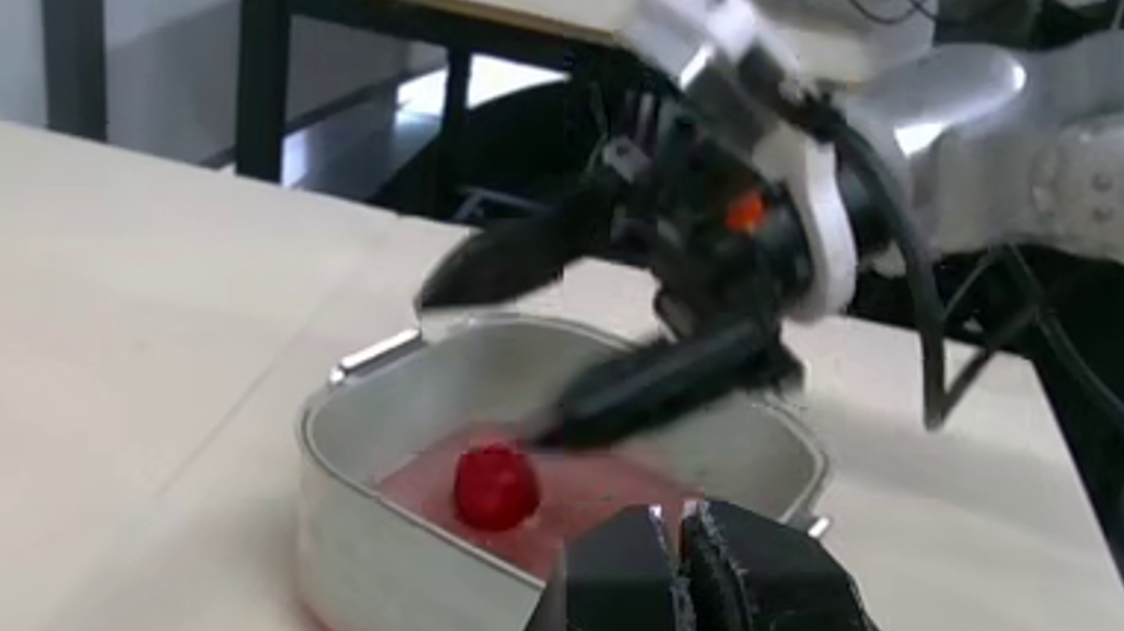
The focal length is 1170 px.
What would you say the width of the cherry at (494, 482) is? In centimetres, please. It measures about 2.8 cm.
